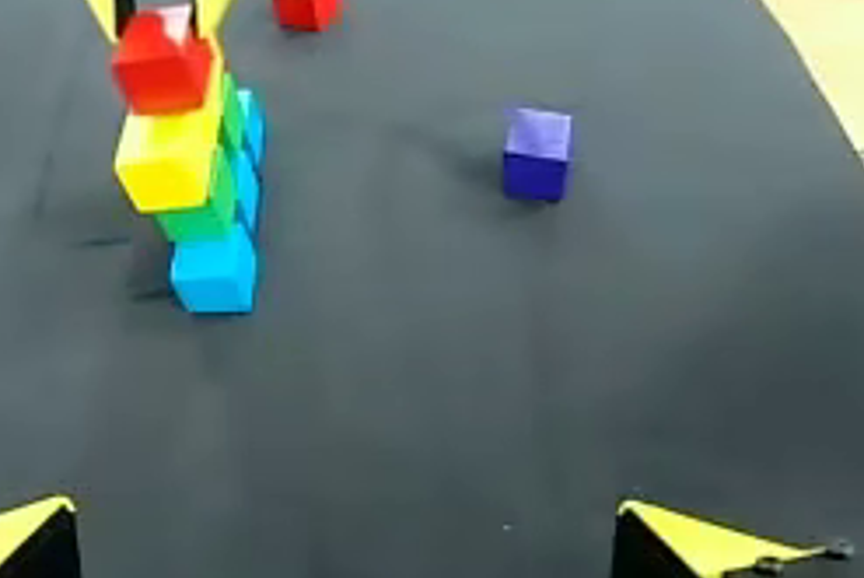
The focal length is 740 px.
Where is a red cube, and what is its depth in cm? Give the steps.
Location: (162, 61)
Endpoints: (113, 61), (211, 61)
Size in the image = 211 − 113 = 98 px
Actual size ≈ 3.8 cm
Depth = focal length × actual size / size in the image = 740 × 3.8 / 98 = 28.7 cm
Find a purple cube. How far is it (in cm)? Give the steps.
Location: (536, 155)
Endpoints: (534, 197), (540, 110)
Size in the image = √((540 − 534)² + (197 − 110)²) = 87 px
Actual size ≈ 4.2 cm
Depth = focal length × actual size / size in the image = 740 × 4.2 / 87 = 35.7 cm
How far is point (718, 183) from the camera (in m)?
0.341
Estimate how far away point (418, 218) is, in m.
0.356
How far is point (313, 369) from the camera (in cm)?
31.7
